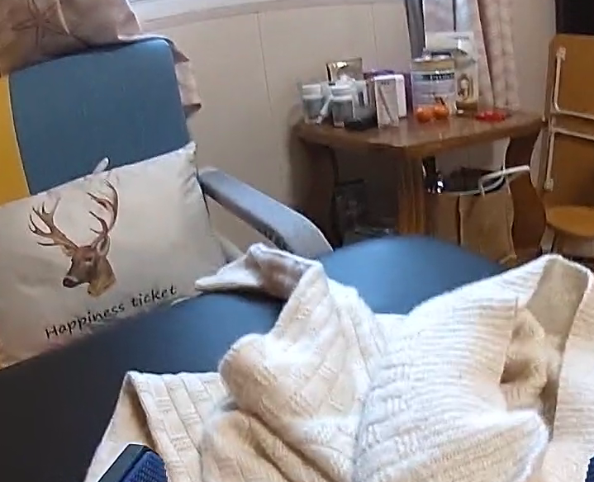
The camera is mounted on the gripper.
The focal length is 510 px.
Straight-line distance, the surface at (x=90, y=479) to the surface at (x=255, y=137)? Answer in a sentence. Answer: The estimated distance from the surface at (x=255, y=137) to the surface at (x=90, y=479) is 122.2 cm.
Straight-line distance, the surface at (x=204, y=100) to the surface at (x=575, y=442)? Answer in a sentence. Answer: The estimated distance from the surface at (x=575, y=442) to the surface at (x=204, y=100) is 129.5 cm.
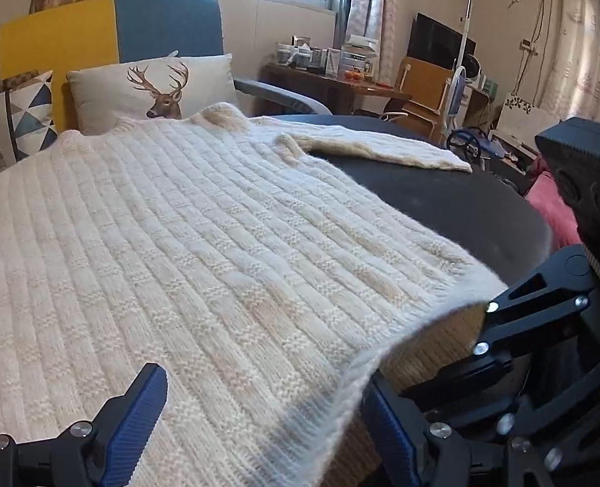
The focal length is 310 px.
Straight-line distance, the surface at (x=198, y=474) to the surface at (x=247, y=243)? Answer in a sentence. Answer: The estimated distance from the surface at (x=247, y=243) to the surface at (x=198, y=474) is 15.3 cm.
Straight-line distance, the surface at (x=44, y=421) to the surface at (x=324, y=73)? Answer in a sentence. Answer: The estimated distance from the surface at (x=324, y=73) to the surface at (x=44, y=421) is 142.7 cm.
